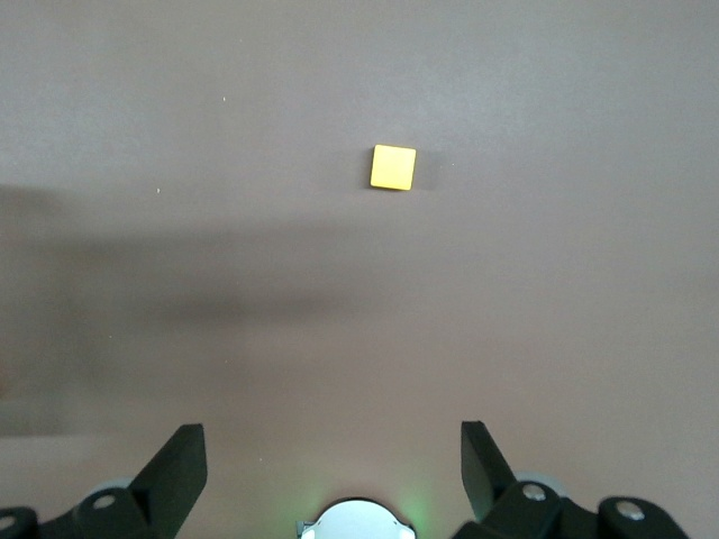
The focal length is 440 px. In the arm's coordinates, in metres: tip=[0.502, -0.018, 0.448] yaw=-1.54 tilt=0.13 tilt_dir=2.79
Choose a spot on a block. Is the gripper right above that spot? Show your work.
Block: at (392, 167)
Spot straight below the gripper: (367, 236)
Offset right in the picture ≈ 0.034 m
Offset up in the picture ≈ 0.092 m
Picture right, in the arm's axes = (cos(yaw), sin(yaw)) = (cos(-1.54), sin(-1.54)) = (0.031, -1.000)
Picture up, in the arm's axes = (-sin(yaw), cos(yaw)) = (1.000, 0.031)
Move = offset right × picture right + offset up × picture up = 0.034 × (0.031, -1.000) + 0.092 × (1.000, 0.031) = (0.093, -0.031) m
Goal = tip + move = (0.502, -0.018) + (0.093, -0.031) = (0.595, -0.049) m
Length of the move = √(0.093² + (-0.031)²) = 0.098 m
Lined up (within 0.02 m)? 0.098 ≥ 0.02, so no
